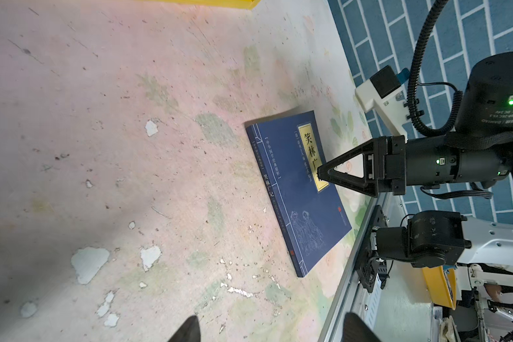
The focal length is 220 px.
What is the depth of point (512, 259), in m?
0.33
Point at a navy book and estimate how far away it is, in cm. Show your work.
Position in the image: (284, 139)
Opposite edges: (278, 118), (325, 253)
Span in pixels = √((325 − 278)² + (253 − 118)²) = 143 px
Real span ≈ 18.7 cm
Depth = focal length × real span / span in pixels = 220 × 18.7 / 143 = 28.8 cm
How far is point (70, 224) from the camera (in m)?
0.14
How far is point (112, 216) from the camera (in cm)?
15.1
